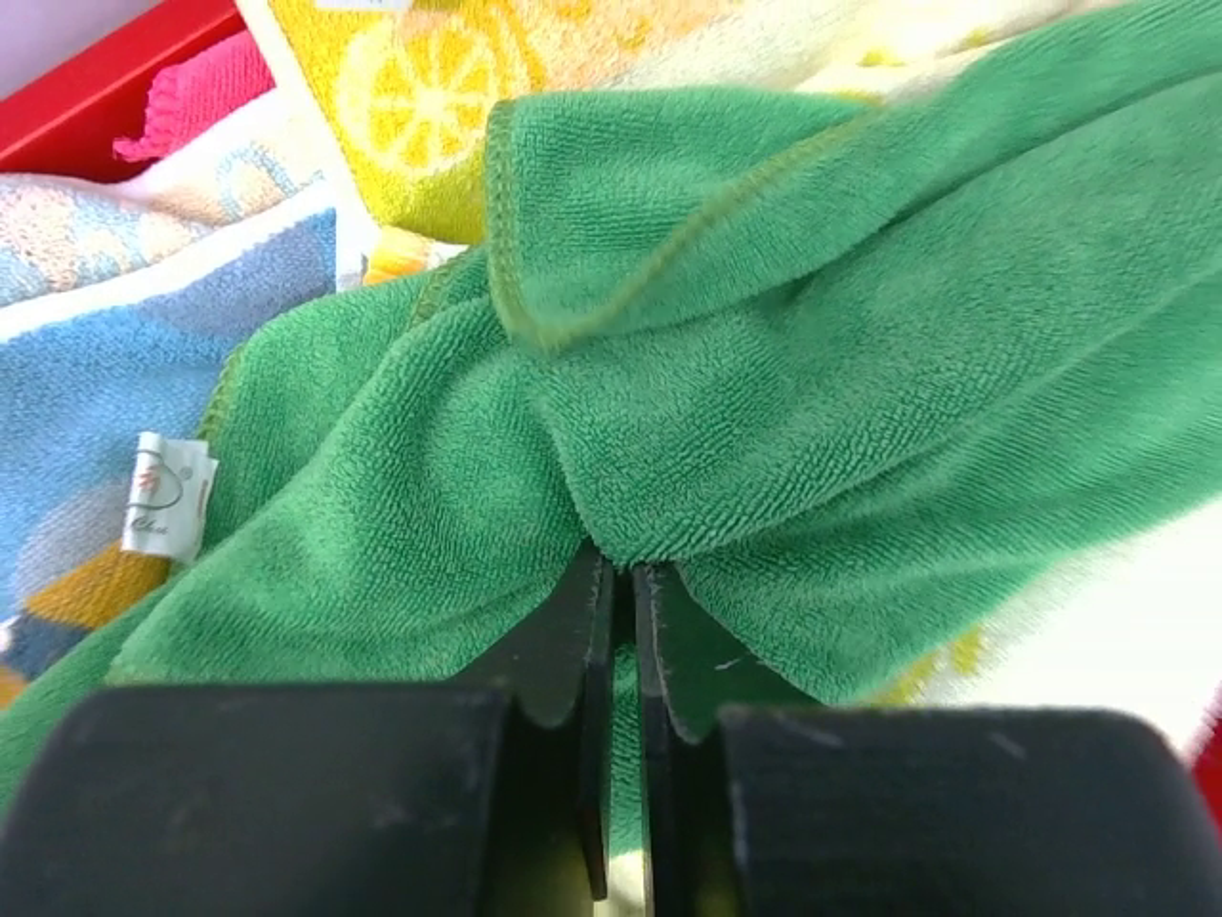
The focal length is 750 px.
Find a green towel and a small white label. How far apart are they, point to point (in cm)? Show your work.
Green towel: at (764, 383), depth ≈ 13.1 cm
Small white label: at (168, 493), depth ≈ 15.0 cm
Offset across the image ≈ 11.9 cm
Depth offset = 15.0 - 13.1 = 1.9 cm
Total distance = √(offset across the image² + depth offset²) = √(11.9² + 1.9²) = 12.1 cm
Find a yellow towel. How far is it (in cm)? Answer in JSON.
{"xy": [421, 96], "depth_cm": 16.8}
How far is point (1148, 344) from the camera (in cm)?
12.8
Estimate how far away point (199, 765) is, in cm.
3.2
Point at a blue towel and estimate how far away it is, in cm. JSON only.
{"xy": [96, 383], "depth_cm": 16.7}
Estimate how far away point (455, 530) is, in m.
0.135
